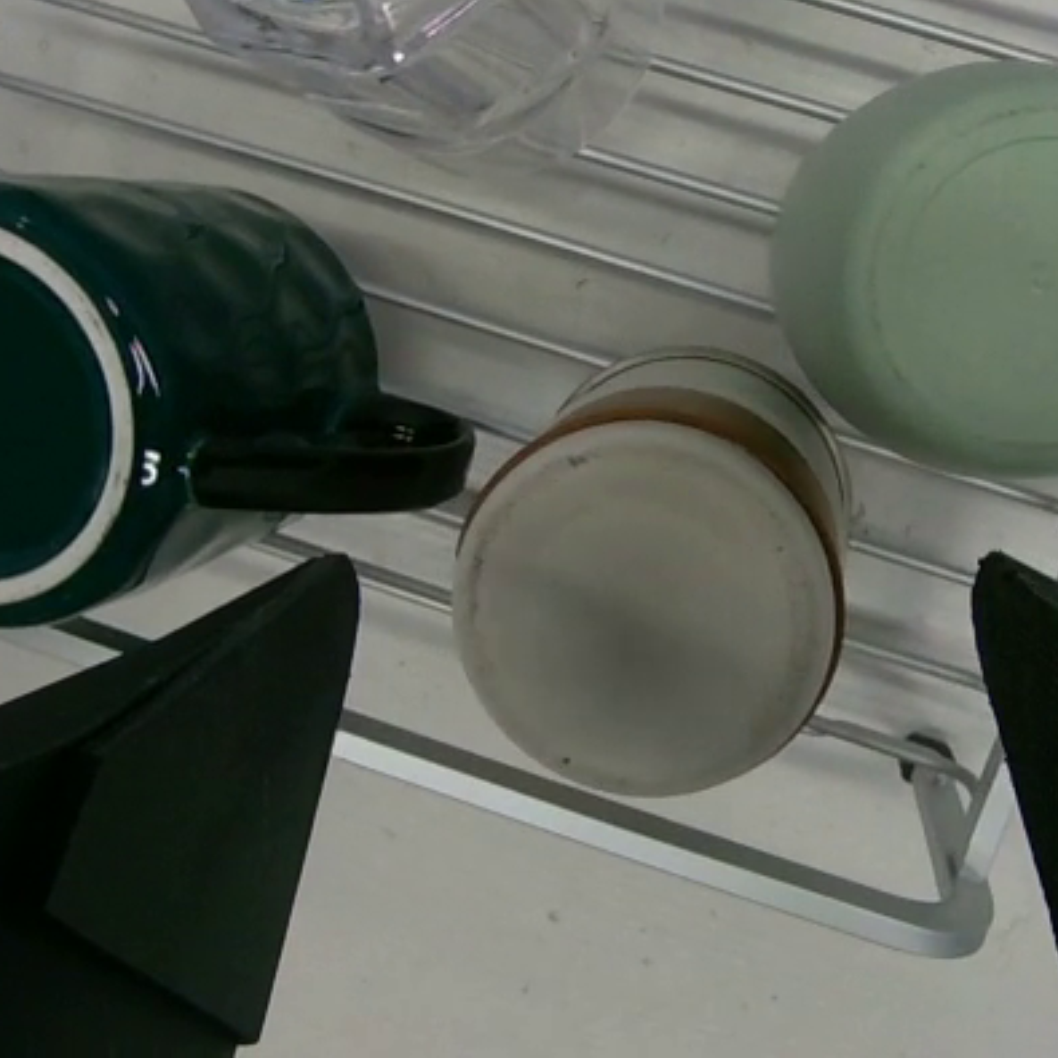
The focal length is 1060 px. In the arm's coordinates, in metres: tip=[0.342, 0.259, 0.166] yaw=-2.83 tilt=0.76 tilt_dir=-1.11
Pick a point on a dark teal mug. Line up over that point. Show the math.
Dark teal mug: at (70, 387)
Spot straight below the gripper: (677, 525)
Error right in the image ≈ -0.105 m
Error up in the image ≈ 0.021 m
Image right, in the arm's axes = (cos(yaw), sin(yaw)) = (cos(-2.83), sin(-2.83)) = (-0.952, -0.307)
Image up, in the arm's axes = (-sin(yaw), cos(yaw)) = (0.307, -0.952)
Move = error right × image right + error up × image up = -0.105 × (-0.952, -0.307) + 0.021 × (0.307, -0.952) = (0.106, 0.012) m
Target = tip + move = (0.342, 0.259) + (0.106, 0.012) = (0.448, 0.271) m
Distance to move = √(0.106² + 0.012²) = 0.107 m
Lined up to begin with (within 0.02 m)? 0.107 ≥ 0.02, so no
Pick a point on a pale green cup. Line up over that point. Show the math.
Pale green cup: at (1011, 253)
Spot straight below the gripper: (677, 525)
Error right in the image ≈ 0.046 m
Error up in the image ≈ 0.043 m
Image right, in the arm's axes = (cos(yaw), sin(yaw)) = (cos(-2.83), sin(-2.83)) = (-0.952, -0.307)
Image up, in the arm's axes = (-sin(yaw), cos(yaw)) = (0.307, -0.952)
Move = error right × image right + error up × image up = 0.046 × (-0.952, -0.307) + 0.043 × (0.307, -0.952) = (-0.031, -0.055) m
Target = tip + move = (0.342, 0.259) + (-0.031, -0.055) = (0.311, 0.204) m
Distance to move = √((-0.031)² + (-0.055)²) = 0.063 m
Lined up to begin with (within 0.02 m)? 0.063 ≥ 0.02, so no
